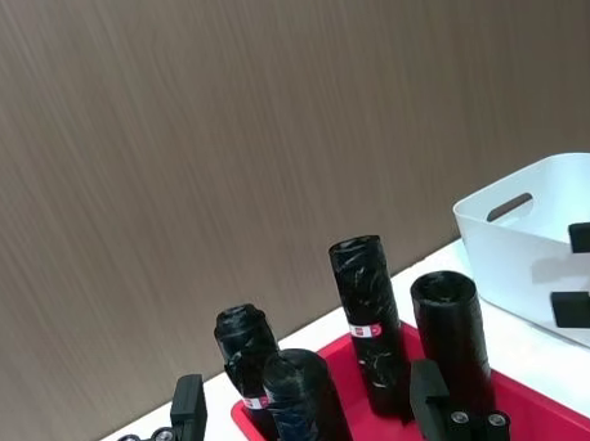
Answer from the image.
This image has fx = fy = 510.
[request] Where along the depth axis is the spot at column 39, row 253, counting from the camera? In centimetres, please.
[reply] Looks like 49.2 centimetres.
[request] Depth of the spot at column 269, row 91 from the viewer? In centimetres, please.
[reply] I'd say 57.2 centimetres.
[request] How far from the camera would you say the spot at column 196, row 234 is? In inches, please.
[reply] The spot at column 196, row 234 sits about 22.2 inches away.
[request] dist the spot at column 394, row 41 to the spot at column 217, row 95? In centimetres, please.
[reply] I'd say 24.6 centimetres.
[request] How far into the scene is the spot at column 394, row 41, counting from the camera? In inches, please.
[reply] 25.1 inches, roughly.
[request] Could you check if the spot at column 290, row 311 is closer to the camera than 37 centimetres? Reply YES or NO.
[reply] NO
